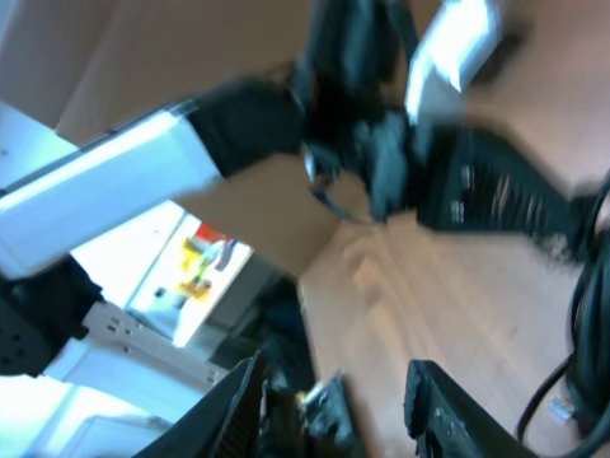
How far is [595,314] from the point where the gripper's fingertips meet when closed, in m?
0.151

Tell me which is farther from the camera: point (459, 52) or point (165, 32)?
point (165, 32)

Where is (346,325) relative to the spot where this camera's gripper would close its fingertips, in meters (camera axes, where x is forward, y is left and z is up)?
(0.603, -0.064, -0.129)

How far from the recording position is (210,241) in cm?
240.0

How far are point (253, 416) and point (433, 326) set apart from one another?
462 millimetres

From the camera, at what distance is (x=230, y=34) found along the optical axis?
31.85 inches

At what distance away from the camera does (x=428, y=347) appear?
19.57 inches

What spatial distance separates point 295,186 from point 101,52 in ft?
1.469

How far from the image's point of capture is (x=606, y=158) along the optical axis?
0.407 m

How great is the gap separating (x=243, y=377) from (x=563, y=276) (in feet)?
1.316

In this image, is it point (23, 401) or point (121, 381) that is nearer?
point (121, 381)

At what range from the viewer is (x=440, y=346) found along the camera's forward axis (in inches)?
19.01

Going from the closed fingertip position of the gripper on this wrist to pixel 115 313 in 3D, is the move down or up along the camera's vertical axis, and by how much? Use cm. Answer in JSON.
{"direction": "down", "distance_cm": 4.3}

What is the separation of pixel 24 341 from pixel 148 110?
0.636 m

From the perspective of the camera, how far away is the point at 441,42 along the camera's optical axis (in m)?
0.226

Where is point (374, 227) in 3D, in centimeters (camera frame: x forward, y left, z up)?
(79.7, -13.7, 0.3)

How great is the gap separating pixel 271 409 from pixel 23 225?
0.282m

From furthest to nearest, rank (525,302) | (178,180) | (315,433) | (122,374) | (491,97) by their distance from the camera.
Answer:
(491,97)
(315,433)
(525,302)
(122,374)
(178,180)

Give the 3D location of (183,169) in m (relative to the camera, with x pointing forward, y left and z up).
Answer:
(0.299, 0.085, 0.042)

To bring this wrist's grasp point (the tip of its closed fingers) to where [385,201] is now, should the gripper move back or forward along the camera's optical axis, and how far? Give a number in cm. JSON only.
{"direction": "forward", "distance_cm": 14.6}

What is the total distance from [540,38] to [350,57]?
0.527 meters

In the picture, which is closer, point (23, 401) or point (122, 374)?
point (122, 374)

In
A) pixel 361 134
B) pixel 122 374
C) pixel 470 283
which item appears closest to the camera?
pixel 361 134

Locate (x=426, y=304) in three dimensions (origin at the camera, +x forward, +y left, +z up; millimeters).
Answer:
(542, -164, -102)

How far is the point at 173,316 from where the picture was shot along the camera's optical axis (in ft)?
7.775

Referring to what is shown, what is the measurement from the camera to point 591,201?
0.193m

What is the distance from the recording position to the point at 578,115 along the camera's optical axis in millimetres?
473
